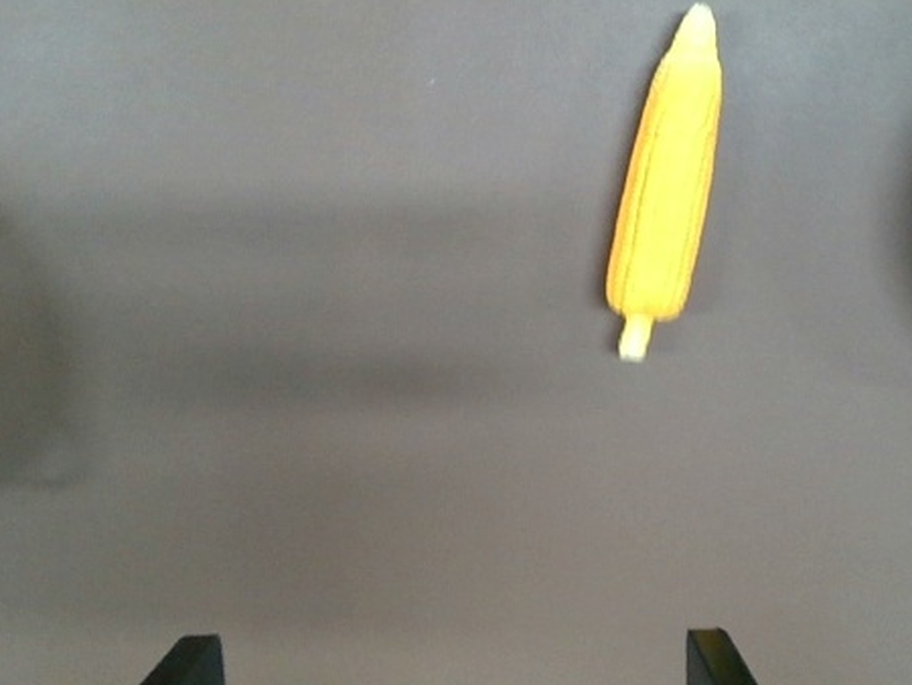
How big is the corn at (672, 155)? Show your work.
Physical size: about 20.5 cm
Endpoints: (632, 359), (703, 5)
Size in the image = sqrt((703 - 632)^2 + (359 - 5)^2) = 361 px
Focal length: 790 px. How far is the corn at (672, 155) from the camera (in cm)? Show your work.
Distance from the camera = focal length * physical size / size in the image = 790 * 20.5 / 361 = 44.9 cm
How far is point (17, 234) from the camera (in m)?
0.52
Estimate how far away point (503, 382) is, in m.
0.53
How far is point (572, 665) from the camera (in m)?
0.59
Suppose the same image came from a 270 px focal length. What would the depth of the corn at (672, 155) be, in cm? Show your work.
Distance from the camera = focal length * physical size / size in the image = 270 * 20.5 / 361 = 15.3 cm
